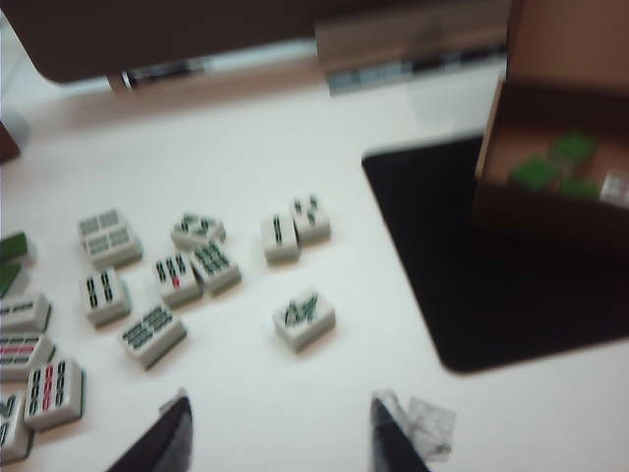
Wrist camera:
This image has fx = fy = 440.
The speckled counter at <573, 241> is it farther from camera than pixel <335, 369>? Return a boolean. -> I can't answer that: there isn't a speckled counter in the photo.
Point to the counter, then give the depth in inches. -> <294, 147>, 22.2 inches
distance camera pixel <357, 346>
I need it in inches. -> 14.3 inches.
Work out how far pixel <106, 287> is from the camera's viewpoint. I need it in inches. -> 15.7 inches.
